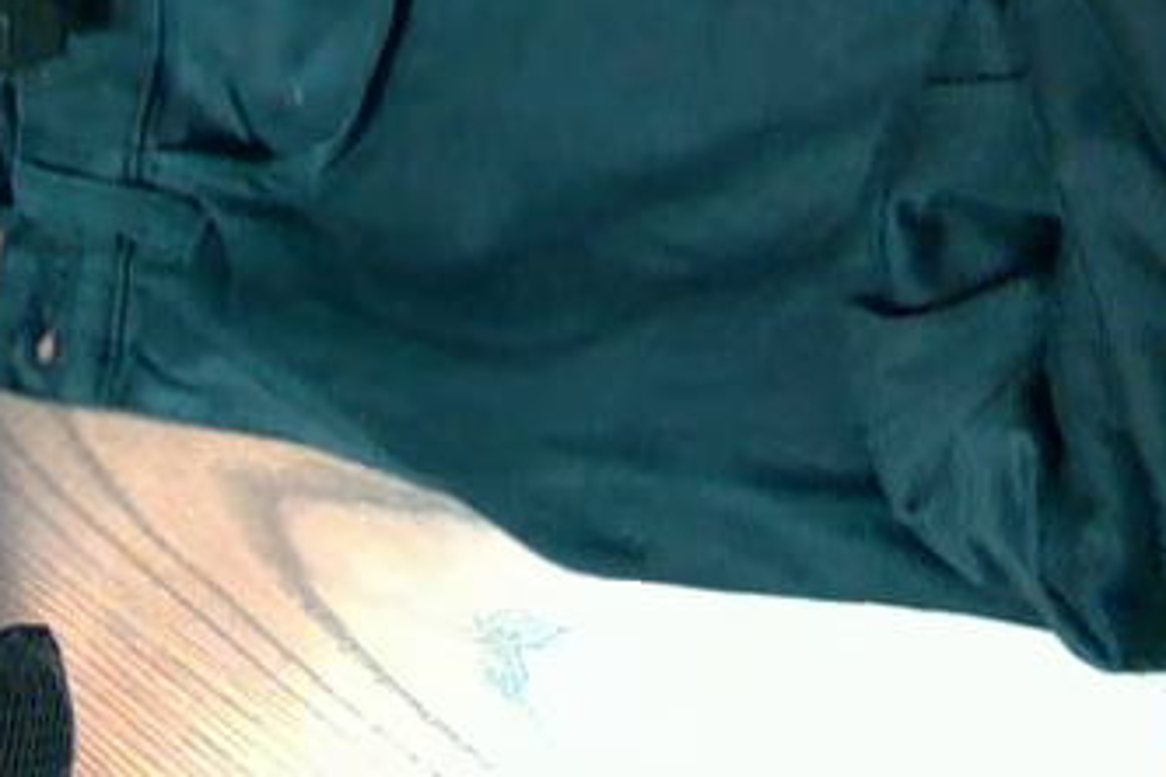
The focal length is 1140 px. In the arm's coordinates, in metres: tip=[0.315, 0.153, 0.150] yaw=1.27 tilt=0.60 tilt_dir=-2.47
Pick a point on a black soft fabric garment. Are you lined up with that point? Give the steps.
Black soft fabric garment: at (933, 141)
Going straight down, the gripper lands at: (995, 427)
Error right in the image ≈ -0.017 m
Error up in the image ≈ 0.054 m
Image right, in the arm's axes = (cos(yaw), sin(yaw)) = (cos(1.27), sin(1.27)) = (0.296, 0.955)
Image up, in the arm's axes = (-sin(yaw), cos(yaw)) = (-0.955, 0.296)
Move = error right * image right + error up * image up = -0.017 * (0.296, 0.955) + 0.054 * (-0.955, 0.296) = (-0.057, 0.000) m
Goal = tip + move = (0.315, 0.153) + (-0.057, 0.000) = (0.258, 0.153) m
Distance to move = sqrt((-0.057)^2 + 0.000^2) = 0.057 m
Lined up (within 0.02 m)? 0.057 >= 0.02, so no
